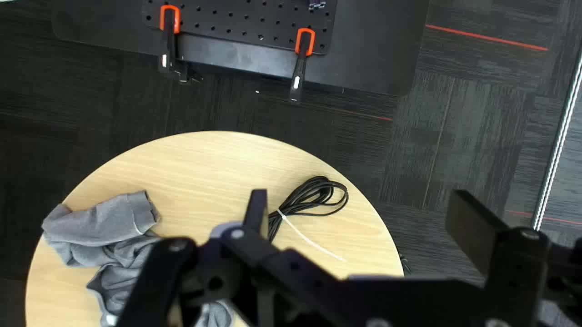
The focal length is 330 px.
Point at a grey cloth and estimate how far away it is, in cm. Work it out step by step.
Location: (102, 236)
Edges: (83, 267), (157, 219)
Apparent span = √((157 - 83)² + (267 - 219)²) = 88 px
Real span ≈ 19.1 cm
Depth = focal length · real span / apparent span = 330 · 19.1 / 88 = 71.6 cm
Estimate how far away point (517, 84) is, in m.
1.579
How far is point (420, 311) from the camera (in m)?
0.084
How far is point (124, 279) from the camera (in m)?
0.715
